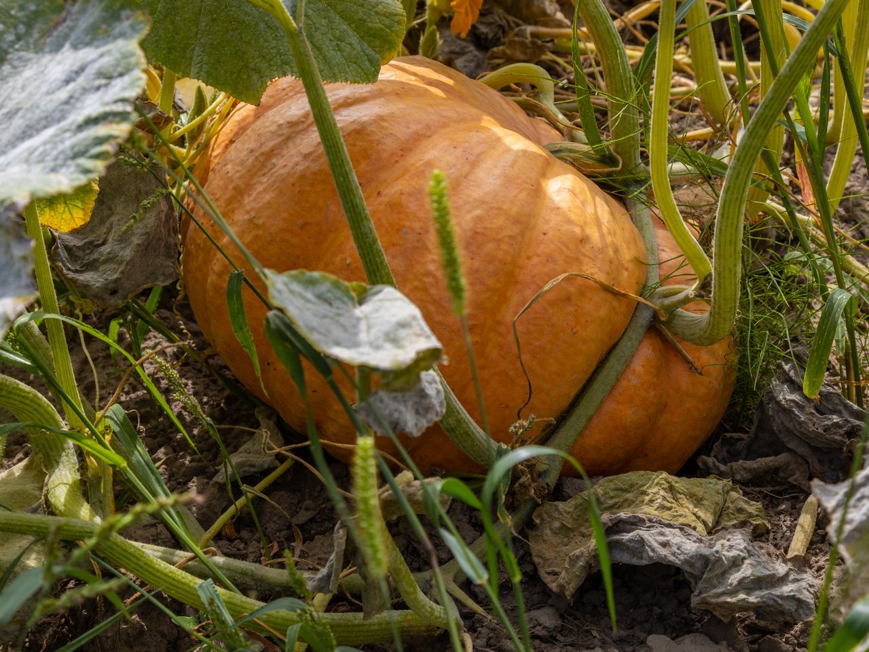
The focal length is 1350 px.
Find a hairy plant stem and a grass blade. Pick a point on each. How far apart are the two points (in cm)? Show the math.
Hairy plant stem: at (52, 323), depth ≈ 87.4 cm
Grass blade: at (242, 320), depth ≈ 84.7 cm
Offset across the image ≈ 12.7 cm
Depth offset = 87.4 - 84.7 = 2.7 cm
Distance = √(offset across the image² + depth offset²) = √(12.7² + 2.7²) = 13.0 cm
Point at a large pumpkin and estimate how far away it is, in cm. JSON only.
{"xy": [496, 257], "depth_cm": 92.6}
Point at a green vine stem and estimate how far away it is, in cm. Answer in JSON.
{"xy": [615, 354], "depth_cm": 96.8}
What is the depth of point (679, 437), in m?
0.997
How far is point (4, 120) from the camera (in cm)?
72.5
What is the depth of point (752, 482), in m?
0.996
